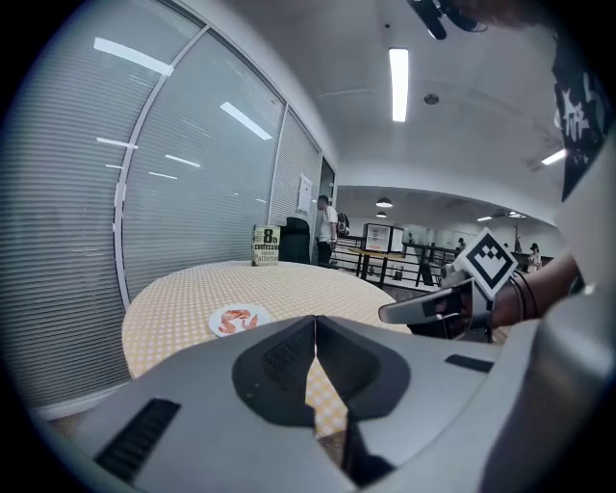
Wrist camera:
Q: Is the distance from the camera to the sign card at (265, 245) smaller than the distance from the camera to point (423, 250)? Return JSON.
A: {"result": true}
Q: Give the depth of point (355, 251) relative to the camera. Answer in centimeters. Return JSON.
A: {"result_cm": 244.5}
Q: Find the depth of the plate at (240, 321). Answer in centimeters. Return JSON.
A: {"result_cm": 32.3}
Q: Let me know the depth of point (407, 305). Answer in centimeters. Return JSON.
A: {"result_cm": 15.8}
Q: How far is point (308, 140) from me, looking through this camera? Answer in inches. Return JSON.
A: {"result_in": 70.4}
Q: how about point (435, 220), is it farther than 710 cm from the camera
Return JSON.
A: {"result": false}
